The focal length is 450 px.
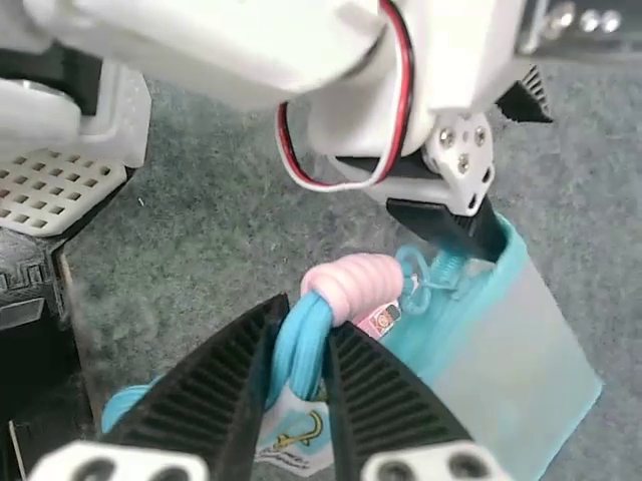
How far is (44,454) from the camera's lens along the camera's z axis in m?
0.244

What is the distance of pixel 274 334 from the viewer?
0.398 feet

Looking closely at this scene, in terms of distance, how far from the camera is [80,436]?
0.816 ft

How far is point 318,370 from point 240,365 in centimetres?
2.3

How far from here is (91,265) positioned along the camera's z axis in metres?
0.260

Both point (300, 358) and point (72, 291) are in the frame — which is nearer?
point (300, 358)

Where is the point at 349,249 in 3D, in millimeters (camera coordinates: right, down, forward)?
(13, 5, 291)

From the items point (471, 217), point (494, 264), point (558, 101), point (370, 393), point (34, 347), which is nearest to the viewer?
point (370, 393)

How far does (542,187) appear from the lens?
329 millimetres

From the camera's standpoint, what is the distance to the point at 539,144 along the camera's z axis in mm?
335

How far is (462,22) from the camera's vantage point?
9.8 centimetres

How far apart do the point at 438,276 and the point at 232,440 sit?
11.9 cm

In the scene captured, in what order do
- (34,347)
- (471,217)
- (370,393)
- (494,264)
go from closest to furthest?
(370,393) → (471,217) → (494,264) → (34,347)

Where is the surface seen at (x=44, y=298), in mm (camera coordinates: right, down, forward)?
(-158, 32, 252)

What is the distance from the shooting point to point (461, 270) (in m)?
0.181

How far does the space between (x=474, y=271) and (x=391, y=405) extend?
0.335 ft

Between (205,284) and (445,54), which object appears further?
(205,284)

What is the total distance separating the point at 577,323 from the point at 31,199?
35.6 cm

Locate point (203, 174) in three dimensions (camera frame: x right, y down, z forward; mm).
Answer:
(-77, -40, 275)

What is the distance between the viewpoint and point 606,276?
0.335 meters

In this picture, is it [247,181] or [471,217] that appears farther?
[247,181]

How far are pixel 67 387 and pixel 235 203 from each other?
5.38 inches
